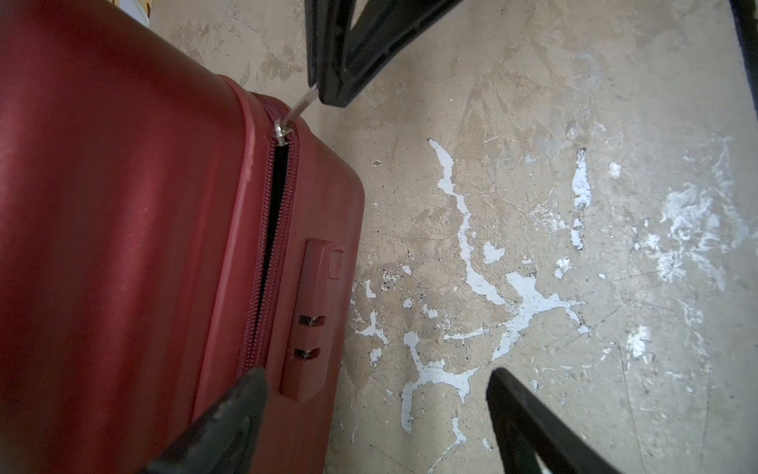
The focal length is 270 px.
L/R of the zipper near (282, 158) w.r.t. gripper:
Left
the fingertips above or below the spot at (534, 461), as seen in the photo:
Above
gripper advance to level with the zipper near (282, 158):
77 mm
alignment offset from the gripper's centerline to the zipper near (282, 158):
Left by 49 mm / up by 59 mm
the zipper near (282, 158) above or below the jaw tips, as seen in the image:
Above
